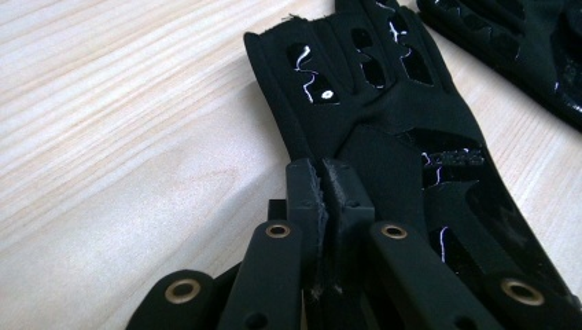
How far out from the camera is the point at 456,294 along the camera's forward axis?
5.2cm

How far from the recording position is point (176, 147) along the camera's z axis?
12.0cm

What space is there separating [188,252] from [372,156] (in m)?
0.073

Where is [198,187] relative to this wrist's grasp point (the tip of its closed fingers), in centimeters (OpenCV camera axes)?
(-4.5, 0.1, 0.1)

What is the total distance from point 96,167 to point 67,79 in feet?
0.145

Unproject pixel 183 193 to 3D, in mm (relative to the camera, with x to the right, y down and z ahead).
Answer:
(-41, 11, 113)

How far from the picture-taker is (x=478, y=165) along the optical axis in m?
0.107

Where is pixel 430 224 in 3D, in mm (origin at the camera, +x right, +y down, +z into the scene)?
(44, 19, 94)

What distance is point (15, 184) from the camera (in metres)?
0.106

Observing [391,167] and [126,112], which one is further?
[126,112]

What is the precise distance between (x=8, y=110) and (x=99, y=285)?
8.0 cm

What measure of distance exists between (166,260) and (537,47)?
0.197 metres

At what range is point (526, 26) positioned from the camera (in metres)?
0.152

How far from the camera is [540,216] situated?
131 millimetres

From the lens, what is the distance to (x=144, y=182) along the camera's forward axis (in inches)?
4.44

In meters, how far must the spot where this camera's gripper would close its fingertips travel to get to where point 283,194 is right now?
0.014

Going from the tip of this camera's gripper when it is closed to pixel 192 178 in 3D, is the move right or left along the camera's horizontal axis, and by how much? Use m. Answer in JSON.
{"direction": "left", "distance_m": 0.048}

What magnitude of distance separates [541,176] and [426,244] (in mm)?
115

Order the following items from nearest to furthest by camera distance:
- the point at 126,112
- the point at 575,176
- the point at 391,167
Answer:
1. the point at 391,167
2. the point at 126,112
3. the point at 575,176

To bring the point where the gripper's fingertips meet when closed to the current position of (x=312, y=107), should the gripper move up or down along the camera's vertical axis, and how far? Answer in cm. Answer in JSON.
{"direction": "up", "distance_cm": 2.8}

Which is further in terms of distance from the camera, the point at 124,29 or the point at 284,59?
the point at 124,29

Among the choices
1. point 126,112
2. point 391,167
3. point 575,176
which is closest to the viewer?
point 391,167

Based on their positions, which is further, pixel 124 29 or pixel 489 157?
pixel 124 29

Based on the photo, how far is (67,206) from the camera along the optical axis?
10.6cm

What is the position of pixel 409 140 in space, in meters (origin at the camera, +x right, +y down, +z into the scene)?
(0.042, -0.009, 0.106)

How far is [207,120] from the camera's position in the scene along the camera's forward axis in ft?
0.415

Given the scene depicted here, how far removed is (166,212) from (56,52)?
89mm
